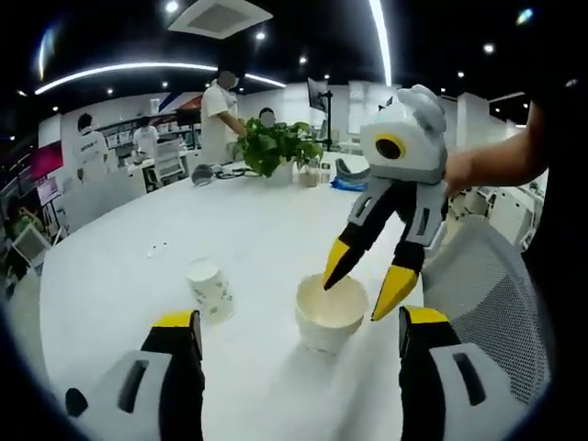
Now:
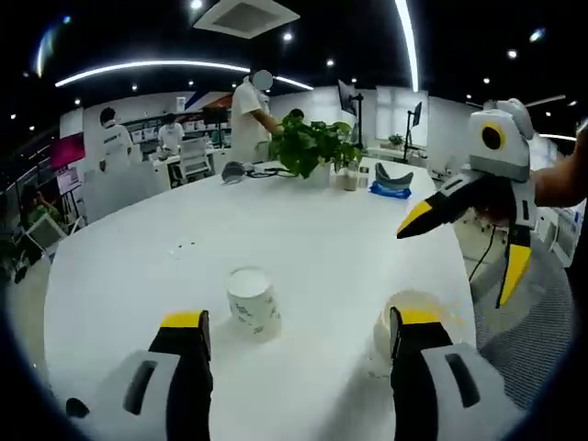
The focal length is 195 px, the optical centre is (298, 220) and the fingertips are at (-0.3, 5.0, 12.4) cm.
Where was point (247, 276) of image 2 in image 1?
[203, 264]
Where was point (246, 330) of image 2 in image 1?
[204, 311]
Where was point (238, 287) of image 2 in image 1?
[194, 274]
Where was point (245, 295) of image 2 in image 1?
[198, 279]
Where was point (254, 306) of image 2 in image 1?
[207, 289]
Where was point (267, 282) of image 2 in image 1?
[217, 268]
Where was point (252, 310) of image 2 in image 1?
[205, 292]
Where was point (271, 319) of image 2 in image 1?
[222, 300]
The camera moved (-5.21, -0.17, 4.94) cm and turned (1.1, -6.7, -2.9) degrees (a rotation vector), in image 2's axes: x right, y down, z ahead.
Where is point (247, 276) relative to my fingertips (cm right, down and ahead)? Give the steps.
In image 1: (203, 264)
Lens distortion: too large to triangulate
Depth ≈ 21.3 cm
Right of the camera ≈ -5.9 cm
Down from the camera ≈ 6.6 cm
Offset = (right, down, depth) - fingertips = (-5.9, 6.6, 21.3) - (-0.3, 5.0, 12.4) = (-5.6, 1.6, 8.9) cm
Between the fingers? no
